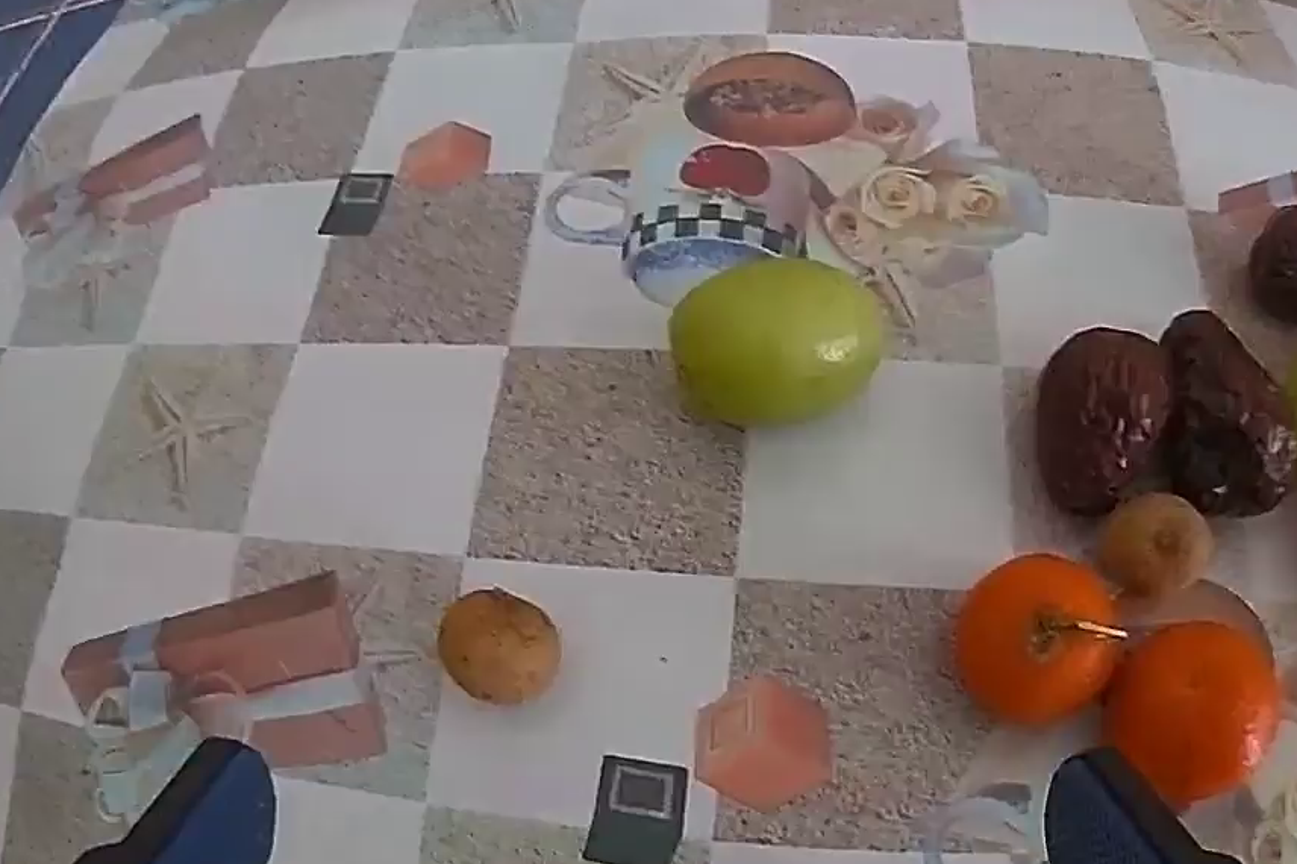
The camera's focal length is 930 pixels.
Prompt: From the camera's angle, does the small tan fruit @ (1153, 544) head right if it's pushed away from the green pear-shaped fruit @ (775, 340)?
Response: yes

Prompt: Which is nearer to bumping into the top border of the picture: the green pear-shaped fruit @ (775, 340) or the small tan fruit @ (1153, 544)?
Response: the green pear-shaped fruit

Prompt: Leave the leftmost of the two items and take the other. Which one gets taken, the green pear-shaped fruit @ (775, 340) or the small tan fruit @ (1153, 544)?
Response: the small tan fruit

